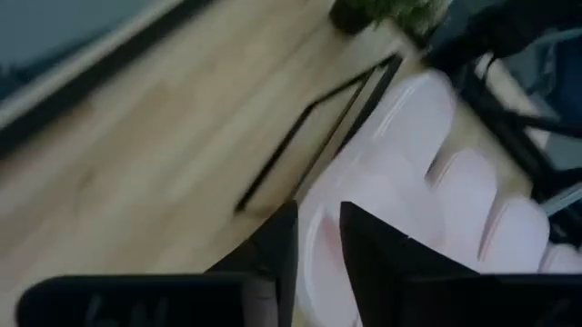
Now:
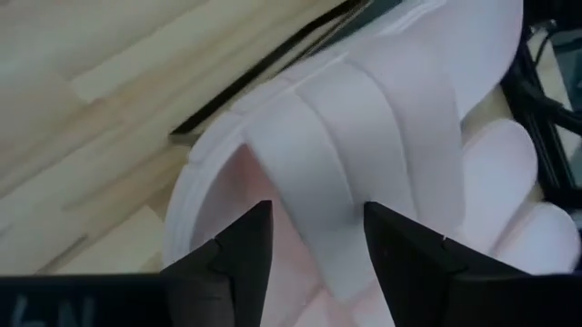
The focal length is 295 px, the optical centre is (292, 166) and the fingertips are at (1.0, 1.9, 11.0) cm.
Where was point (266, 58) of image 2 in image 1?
[287, 136]
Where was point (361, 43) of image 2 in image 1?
[363, 148]
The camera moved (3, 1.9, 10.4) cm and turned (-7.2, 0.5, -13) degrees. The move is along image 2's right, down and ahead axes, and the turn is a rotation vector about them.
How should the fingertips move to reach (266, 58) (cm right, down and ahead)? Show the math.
Match in image 1: (287, 136)
Lens distortion: small
With the camera's turn undone = (287, 136) rotated by (7.2, -0.5, 13) degrees = (296, 98)
Disparity in y = 98 − 58 = 40 px
Pixels from centre = 98 − 166 = -68 px
Depth = (focal length × move down − pixels from centre × move ahead) / disparity = (295 × 1.9 − (-68) × 10.4) / 40 = (560.5 − (-707.2)) / 40 = 1267.7 / 40 = 31.7 cm
Right of the camera = (x − centre x) × depth / focal length = (266 − 292) × 31.7 / 295 = -2.8 cm
Down from the camera = (y − centre y) × depth / focal length = (58 − 166) × 31.7 / 295 = -11.6 cm
Offset = (right, down, depth) − fingertips = (-2.8, -11.6, 31.7) − (1.0, 1.9, 11.0) = (-3.8, -13.5, 20.7) cm
Would the fingertips close on that exact spot? no
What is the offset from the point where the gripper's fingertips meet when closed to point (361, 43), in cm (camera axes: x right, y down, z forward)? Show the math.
Match in image 1: (363, 148)
Lens distortion: small
With the camera's turn undone = (363, 148) rotated by (7.2, -0.5, 13) degrees = (368, 127)
Disparity in y = 127 − 43 = 84 px
Pixels from centre = 127 − 166 = -39 px
Depth = (focal length × move down − pixels from centre × move ahead) / disparity = (295 × 1.9 − (-39) × 10.4) / 84 = (560.5 − (-405.6)) / 84 = 966.1 / 84 = 11.5 cm
Right of the camera = (x − centre x) × depth / focal length = (361 − 292) × 11.5 / 295 = 2.7 cm
Down from the camera = (y − centre y) × depth / focal length = (43 − 166) × 11.5 / 295 = -4.8 cm
Offset = (right, down, depth) − fingertips = (2.7, -4.8, 11.5) − (1.0, 1.9, 11.0) = (1.7, -6.7, 0.5) cm
Would the fingertips close on that exact spot? no
